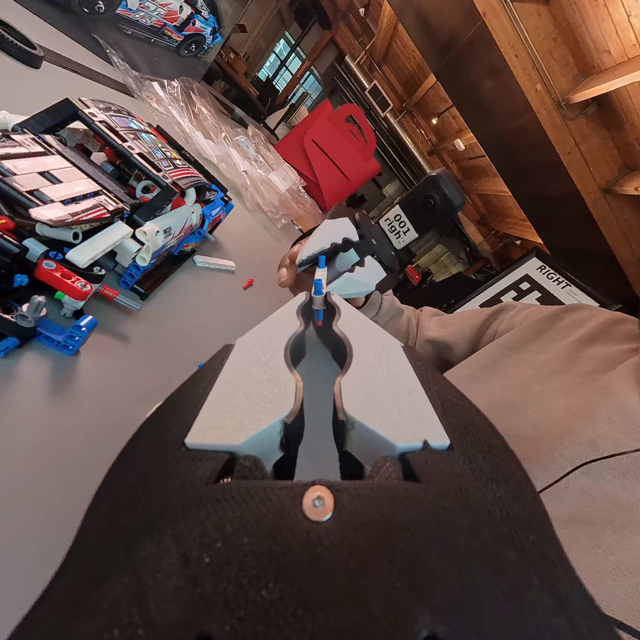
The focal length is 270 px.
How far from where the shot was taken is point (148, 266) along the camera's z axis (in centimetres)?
18.6

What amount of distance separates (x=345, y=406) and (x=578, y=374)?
337 millimetres

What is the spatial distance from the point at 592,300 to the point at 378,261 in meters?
0.724

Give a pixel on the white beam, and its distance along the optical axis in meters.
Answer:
(319, 302), 0.139 meters

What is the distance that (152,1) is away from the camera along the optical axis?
409 millimetres

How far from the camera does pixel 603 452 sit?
8.34 inches

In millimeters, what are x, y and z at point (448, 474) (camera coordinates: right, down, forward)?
(28, 34, 58)

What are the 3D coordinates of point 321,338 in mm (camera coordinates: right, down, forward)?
(2, 26, 374)

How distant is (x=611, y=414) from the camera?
0.757ft

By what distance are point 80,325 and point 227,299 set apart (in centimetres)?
14.4

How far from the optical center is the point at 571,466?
0.216 meters

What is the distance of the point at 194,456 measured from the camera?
62mm

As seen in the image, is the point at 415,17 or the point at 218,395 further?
the point at 415,17

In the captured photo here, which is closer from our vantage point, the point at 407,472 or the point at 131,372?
the point at 407,472

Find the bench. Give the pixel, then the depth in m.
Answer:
(145, 381), 0.158 m

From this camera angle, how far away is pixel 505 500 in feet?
0.179

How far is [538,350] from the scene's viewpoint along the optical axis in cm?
33.3

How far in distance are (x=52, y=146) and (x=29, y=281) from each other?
0.259 feet

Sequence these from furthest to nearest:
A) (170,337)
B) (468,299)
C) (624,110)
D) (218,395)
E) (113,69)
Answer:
(624,110)
(468,299)
(113,69)
(170,337)
(218,395)
